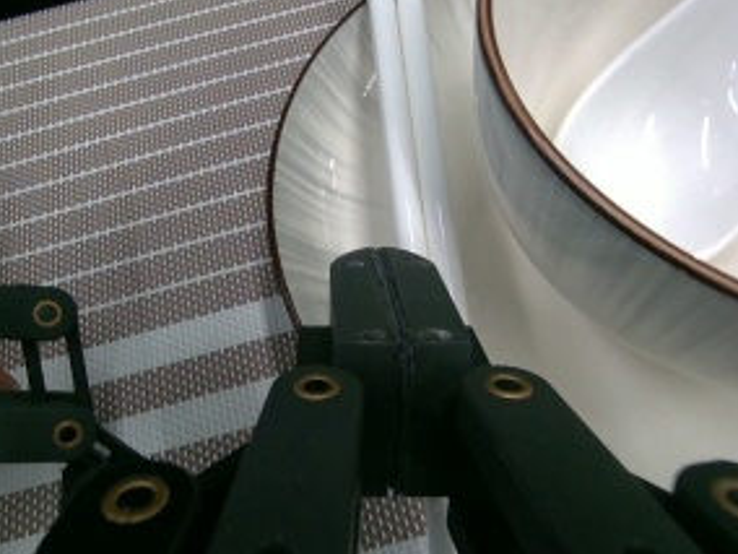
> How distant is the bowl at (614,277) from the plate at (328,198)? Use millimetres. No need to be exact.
80 mm.
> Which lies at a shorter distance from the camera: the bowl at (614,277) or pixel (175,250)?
The bowl at (614,277).
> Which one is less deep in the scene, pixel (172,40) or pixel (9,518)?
Pixel (9,518).
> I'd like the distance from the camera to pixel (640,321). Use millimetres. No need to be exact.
87 mm.
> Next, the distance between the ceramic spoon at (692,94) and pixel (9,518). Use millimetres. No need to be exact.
188 mm.
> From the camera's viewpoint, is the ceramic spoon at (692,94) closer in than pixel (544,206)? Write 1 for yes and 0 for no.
0
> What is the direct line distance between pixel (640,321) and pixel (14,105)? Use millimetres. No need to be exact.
216 mm.
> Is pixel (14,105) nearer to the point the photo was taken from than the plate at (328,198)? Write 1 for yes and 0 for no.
0
